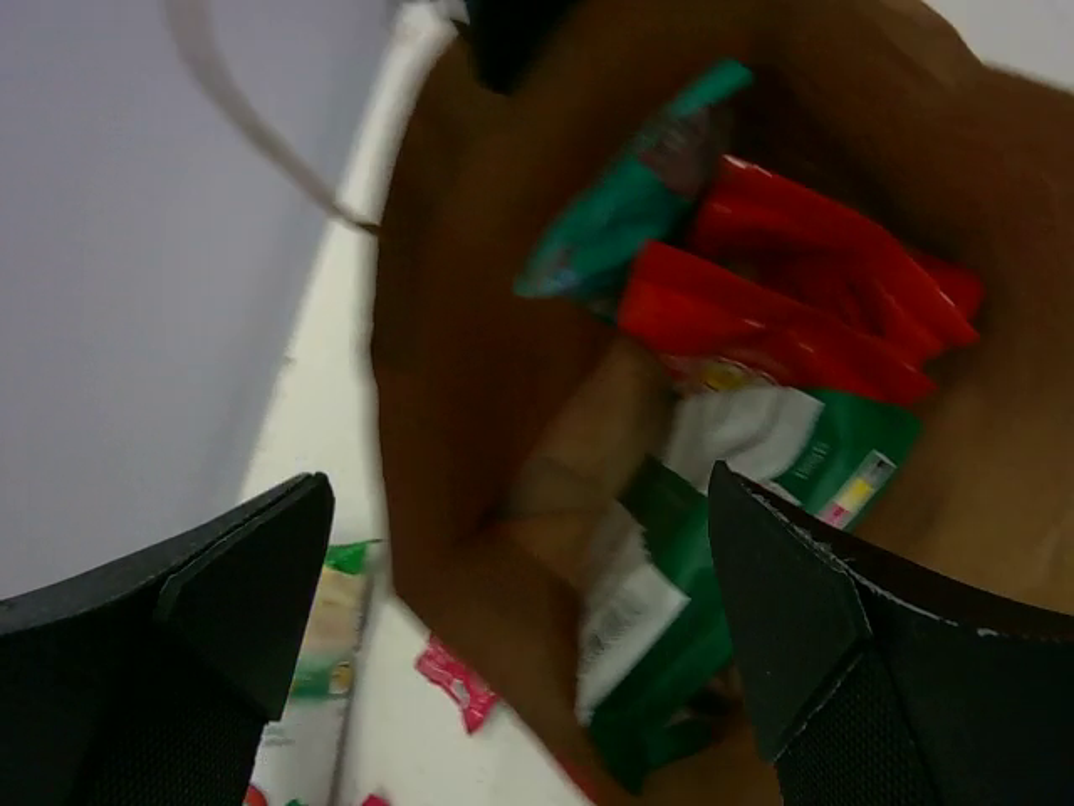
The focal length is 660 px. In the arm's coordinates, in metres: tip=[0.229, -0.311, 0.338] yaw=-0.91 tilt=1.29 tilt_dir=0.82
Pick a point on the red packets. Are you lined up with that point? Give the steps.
Red packets: pixel (789, 303)
Where the gripper would land if lowered vertically: (683, 586)
Offset right in the picture: about 0.054 m
Offset up in the picture: about 0.112 m
Picture right, in the arm's axes = (cos(yaw), sin(yaw)) = (cos(-0.91), sin(-0.91)) = (0.614, -0.790)
Picture up, in the arm's axes = (-sin(yaw), cos(yaw)) = (0.790, 0.614)
Move = offset right * picture right + offset up * picture up = 0.054 * (0.614, -0.790) + 0.112 * (0.790, 0.614) = (0.122, 0.026) m
Target = tip + move = (0.229, -0.311) + (0.122, 0.026) = (0.351, -0.285) m
Length of the move = sqrt(0.122^2 + 0.026^2) = 0.125 m
Lined up (within 0.02 m)? 0.125 >= 0.02, so no
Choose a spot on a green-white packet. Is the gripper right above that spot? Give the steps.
Green-white packet: pixel (672, 638)
Where the gripper would land if lowered vertically: (683, 586)
Offset right in the picture: about -0.005 m
Offset up in the picture: about -0.020 m
Picture right, in the arm's axes = (cos(yaw), sin(yaw)) = (cos(-0.91), sin(-0.91)) = (0.614, -0.790)
Picture up, in the arm's axes = (-sin(yaw), cos(yaw)) = (0.790, 0.614)
Move = offset right * picture right + offset up * picture up = -0.005 * (0.614, -0.790) + (-0.020) * (0.790, 0.614) = (-0.019, -0.008) m
Target = tip + move = (0.229, -0.311) + (-0.019, -0.008) = (0.210, -0.319) m
Length of the move = sqrt((-0.019)^2 + (-0.008)^2) = 0.021 m
Lined up (within 0.02 m)? 0.021 >= 0.02, so no
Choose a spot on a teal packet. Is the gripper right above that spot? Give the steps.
Teal packet: pixel (630, 202)
Where the gripper would land if lowered vertically: (683, 586)
Offset right in the picture: about -0.001 m
Offset up in the picture: about 0.163 m
Picture right, in the arm's axes = (cos(yaw), sin(yaw)) = (cos(-0.91), sin(-0.91)) = (0.614, -0.790)
Picture up, in the arm's axes = (-sin(yaw), cos(yaw)) = (0.790, 0.614)
Move = offset right * picture right + offset up * picture up = -0.001 * (0.614, -0.790) + 0.163 * (0.790, 0.614) = (0.128, 0.101) m
Target = tip + move = (0.229, -0.311) + (0.128, 0.101) = (0.357, -0.210) m
Length of the move = sqrt(0.128^2 + 0.101^2) = 0.163 m
Lined up (within 0.02 m)? 0.163 >= 0.02, so no
